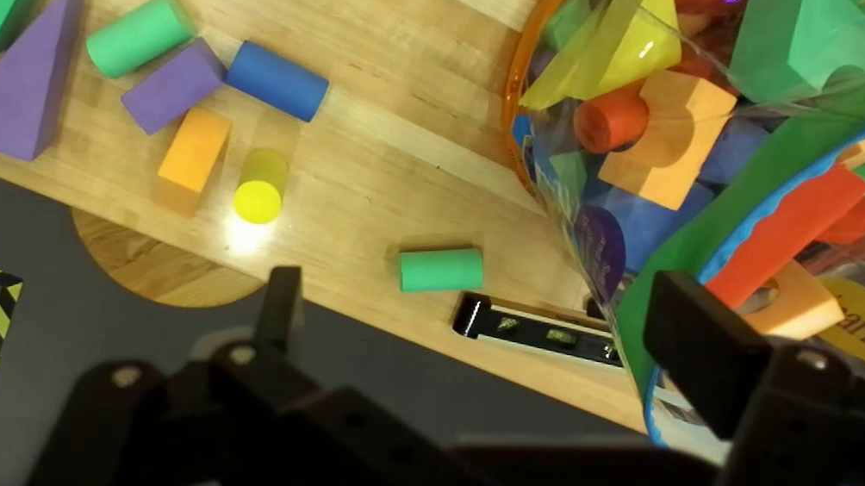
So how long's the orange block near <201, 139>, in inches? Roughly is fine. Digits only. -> 4
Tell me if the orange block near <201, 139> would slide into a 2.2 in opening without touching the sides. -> yes
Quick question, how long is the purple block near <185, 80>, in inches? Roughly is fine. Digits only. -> 3
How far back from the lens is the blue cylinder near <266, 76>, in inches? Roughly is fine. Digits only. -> 19
